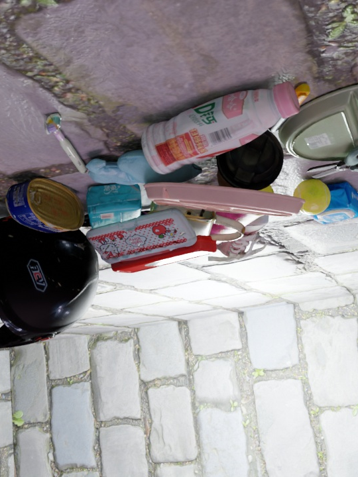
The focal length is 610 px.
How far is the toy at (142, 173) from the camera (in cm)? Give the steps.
Edges: (87, 174), (200, 167)
Physical size across the view ~ 16.6 cm
Size in the image = sqrt((200 - 87)**2 + (174 - 167)**2) = 113 px
Depth = focal length * physical size / size in the image = 610 * 16.6 / 113 = 89.6 cm
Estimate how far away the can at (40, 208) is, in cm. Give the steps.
Edges: (6, 205), (83, 205)
Physical size across the view ~ 12.4 cm
Size in the image = 83 - 6 = 77 px
Depth = focal length * physical size / size in the image = 610 * 12.4 / 77 = 98.2 cm
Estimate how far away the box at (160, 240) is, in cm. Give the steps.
Edges: (96, 251), (213, 220)
Physical size across the view ~ 21.6 cm
Size in the image = sqrt((213 - 96)**2 + (251 - 220)**2) = 121 px
Depth = focal length * physical size / size in the image = 610 * 21.6 / 121 = 108.9 cm
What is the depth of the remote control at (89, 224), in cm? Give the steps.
Edges: (84, 216), (143, 213)
Physical size across the view ~ 11.2 cm
Size in the image = sqrt((143 - 84)**2 + (216 - 213)**2) = 59 px
Depth = focal length * physical size / size in the image = 610 * 11.2 / 59 = 115.8 cm
